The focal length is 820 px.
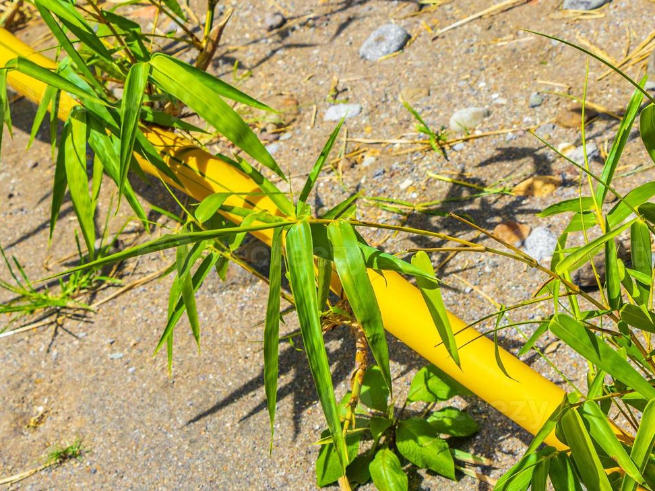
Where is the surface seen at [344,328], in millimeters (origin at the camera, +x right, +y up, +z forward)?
(35, -168, 1650)

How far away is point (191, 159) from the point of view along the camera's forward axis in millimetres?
1634

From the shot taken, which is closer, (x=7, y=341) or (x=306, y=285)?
(x=306, y=285)

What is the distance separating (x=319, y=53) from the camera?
2.19 meters

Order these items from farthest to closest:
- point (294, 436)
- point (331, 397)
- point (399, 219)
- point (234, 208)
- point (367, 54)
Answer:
point (367, 54) → point (399, 219) → point (294, 436) → point (234, 208) → point (331, 397)

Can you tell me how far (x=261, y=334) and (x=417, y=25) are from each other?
976mm

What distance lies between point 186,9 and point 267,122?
0.58 metres

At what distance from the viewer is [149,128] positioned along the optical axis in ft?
5.51

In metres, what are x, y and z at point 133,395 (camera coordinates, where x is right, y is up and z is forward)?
(-0.38, -0.29, 1.62)

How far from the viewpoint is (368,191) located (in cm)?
182

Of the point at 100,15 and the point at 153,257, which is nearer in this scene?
the point at 100,15

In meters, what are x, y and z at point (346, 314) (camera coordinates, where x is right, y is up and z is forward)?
(0.03, -0.12, 1.38)

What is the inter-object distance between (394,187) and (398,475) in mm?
716

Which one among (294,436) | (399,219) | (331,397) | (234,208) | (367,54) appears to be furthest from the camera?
(367,54)

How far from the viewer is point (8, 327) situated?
185 cm

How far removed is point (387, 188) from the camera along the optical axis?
1.81 metres

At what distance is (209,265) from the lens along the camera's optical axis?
3.91 ft

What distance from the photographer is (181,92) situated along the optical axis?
1.05m

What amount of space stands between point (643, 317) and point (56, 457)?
1118 millimetres

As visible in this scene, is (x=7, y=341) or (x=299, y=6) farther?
(x=299, y=6)

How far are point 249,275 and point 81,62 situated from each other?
647 millimetres

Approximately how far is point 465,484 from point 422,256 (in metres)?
0.49

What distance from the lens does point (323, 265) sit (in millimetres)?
1161
